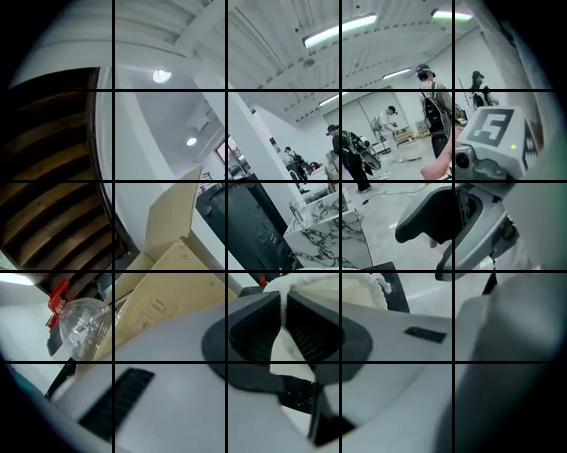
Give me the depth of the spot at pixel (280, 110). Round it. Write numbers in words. ten feet
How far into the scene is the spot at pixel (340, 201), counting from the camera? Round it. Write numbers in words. three feet
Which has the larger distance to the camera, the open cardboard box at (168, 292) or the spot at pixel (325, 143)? the spot at pixel (325, 143)
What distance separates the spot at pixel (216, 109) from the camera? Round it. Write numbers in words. three feet
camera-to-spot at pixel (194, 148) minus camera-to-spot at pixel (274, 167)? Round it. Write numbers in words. thirteen feet
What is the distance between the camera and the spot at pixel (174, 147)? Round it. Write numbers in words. fourteen feet
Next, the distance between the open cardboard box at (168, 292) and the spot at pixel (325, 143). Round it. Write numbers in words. nineteen feet
